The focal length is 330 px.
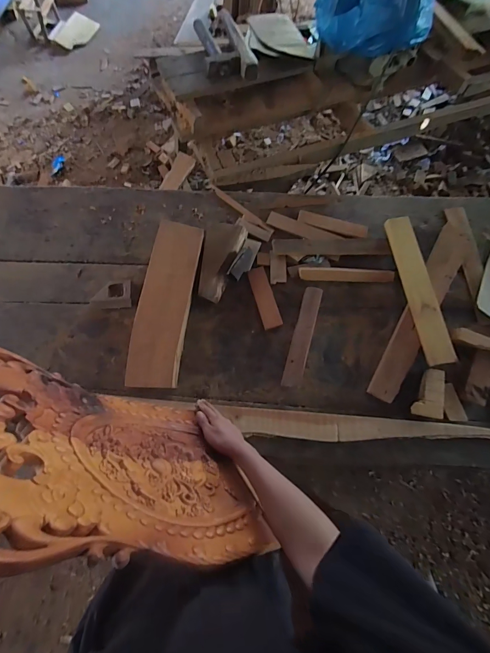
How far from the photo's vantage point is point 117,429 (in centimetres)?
56.3

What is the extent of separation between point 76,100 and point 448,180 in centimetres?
242.3

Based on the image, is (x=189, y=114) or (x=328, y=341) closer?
(x=328, y=341)

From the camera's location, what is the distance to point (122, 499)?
1.415 feet

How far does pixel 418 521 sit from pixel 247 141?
7.146 ft

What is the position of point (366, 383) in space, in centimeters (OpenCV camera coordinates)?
(32.7, 15.4, 93.5)

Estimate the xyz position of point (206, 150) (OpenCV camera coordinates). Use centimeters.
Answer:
(-14.3, -63.4, 116.3)

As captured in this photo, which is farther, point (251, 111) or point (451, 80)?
point (451, 80)

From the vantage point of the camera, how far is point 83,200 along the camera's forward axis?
3.267 ft

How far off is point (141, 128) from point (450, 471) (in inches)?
98.13

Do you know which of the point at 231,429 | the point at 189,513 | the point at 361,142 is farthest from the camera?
the point at 361,142

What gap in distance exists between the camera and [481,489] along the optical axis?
1.497 meters

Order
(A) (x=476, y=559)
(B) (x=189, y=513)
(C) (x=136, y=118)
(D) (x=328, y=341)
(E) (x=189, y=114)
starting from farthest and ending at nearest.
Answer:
(C) (x=136, y=118), (A) (x=476, y=559), (E) (x=189, y=114), (D) (x=328, y=341), (B) (x=189, y=513)

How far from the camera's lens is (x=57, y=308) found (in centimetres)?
90.9

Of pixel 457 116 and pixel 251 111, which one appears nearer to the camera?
pixel 251 111

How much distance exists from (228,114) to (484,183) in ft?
5.887

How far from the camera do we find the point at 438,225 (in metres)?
1.094

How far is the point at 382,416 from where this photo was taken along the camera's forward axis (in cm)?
89.0

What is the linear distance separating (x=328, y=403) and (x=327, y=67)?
1.164 metres

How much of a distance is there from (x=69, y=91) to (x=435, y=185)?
241.5 cm

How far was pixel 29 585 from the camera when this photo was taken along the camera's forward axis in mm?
1233

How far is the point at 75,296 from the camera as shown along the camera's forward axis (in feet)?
3.030

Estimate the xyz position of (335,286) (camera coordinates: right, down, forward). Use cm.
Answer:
(26.7, -12.3, 101.2)
